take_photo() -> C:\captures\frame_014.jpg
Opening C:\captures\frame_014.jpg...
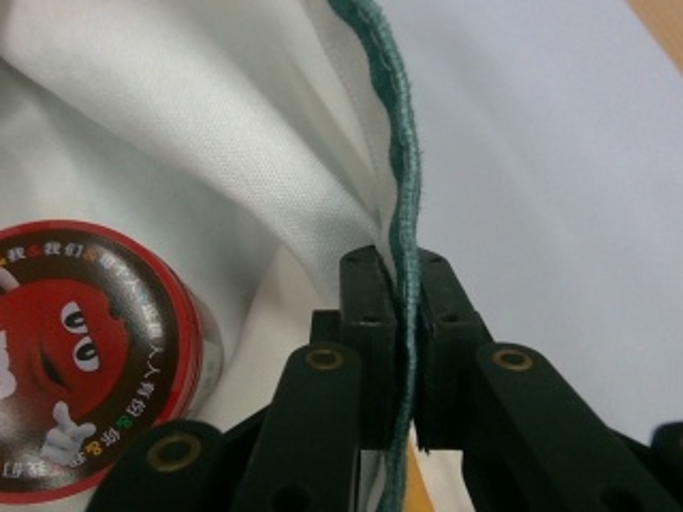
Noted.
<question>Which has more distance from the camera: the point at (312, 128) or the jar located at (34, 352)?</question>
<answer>the point at (312, 128)</answer>
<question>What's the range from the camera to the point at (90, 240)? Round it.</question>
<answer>4 inches</answer>
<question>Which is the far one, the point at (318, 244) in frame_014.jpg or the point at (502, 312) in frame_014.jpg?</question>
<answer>the point at (502, 312) in frame_014.jpg</answer>
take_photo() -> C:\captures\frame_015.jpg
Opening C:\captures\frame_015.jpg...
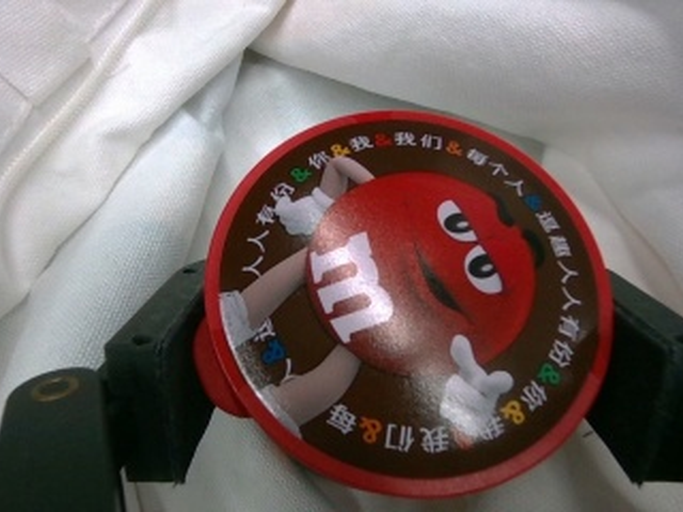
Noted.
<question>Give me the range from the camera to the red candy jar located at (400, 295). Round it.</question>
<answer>2 inches</answer>
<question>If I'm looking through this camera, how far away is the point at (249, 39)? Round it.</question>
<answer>6 inches</answer>
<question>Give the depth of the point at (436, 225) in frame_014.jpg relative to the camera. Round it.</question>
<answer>8 inches</answer>
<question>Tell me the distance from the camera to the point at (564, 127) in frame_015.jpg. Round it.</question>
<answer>5 inches</answer>
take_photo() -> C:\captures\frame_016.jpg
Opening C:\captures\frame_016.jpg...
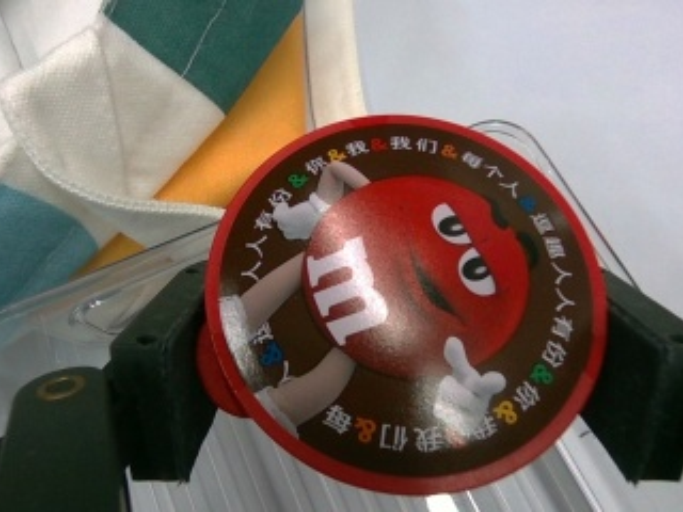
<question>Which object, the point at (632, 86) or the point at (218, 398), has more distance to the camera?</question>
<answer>the point at (632, 86)</answer>
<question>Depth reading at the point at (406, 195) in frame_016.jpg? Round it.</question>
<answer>3 inches</answer>
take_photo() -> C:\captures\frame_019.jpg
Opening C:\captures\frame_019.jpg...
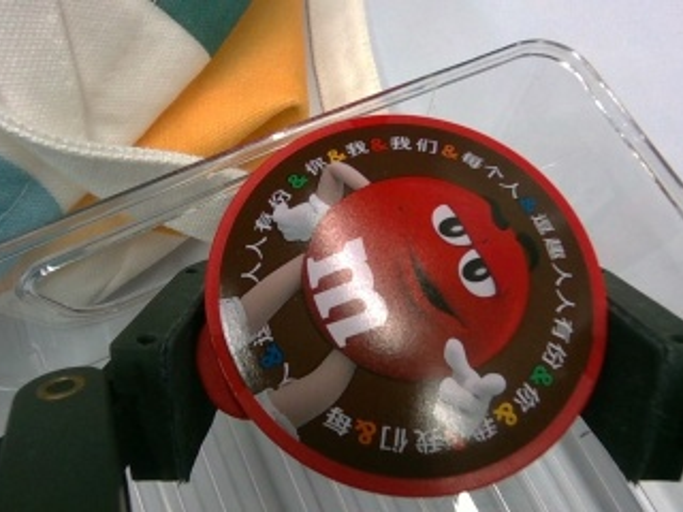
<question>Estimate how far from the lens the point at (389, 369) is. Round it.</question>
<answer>3 inches</answer>
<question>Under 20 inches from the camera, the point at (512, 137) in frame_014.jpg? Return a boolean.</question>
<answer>true</answer>
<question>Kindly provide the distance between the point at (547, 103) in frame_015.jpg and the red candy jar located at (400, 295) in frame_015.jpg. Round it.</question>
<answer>4 inches</answer>
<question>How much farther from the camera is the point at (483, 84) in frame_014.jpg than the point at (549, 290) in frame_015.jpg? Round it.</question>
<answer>6 inches</answer>
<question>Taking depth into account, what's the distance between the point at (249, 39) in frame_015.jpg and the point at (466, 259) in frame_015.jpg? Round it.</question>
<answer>5 inches</answer>
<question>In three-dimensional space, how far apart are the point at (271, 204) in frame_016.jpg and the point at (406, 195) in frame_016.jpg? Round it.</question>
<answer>1 inch</answer>
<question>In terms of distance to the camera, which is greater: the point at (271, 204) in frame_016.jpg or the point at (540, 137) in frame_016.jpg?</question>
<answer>the point at (540, 137) in frame_016.jpg</answer>
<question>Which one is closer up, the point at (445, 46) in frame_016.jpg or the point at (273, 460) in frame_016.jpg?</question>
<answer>the point at (273, 460) in frame_016.jpg</answer>
